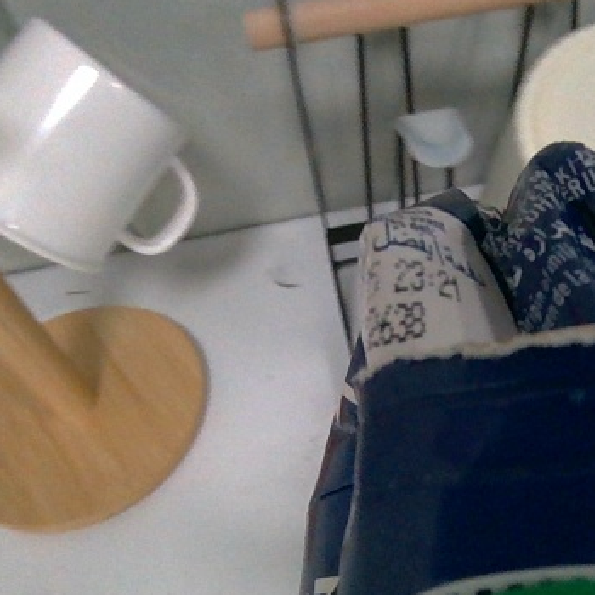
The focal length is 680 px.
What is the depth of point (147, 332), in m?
0.357
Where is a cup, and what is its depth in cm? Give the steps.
Position in the image: (51, 153)
Edges: (17, 241), (133, 91)
Span in pixels = √((133 − 17)² + (241 − 91)²) = 190 px
Physical span ≈ 6.6 cm
Depth = focal length × physical span ÷ span in pixels = 680 × 6.6 ÷ 190 = 23.6 cm
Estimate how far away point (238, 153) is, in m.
0.353
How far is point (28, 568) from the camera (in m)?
0.300
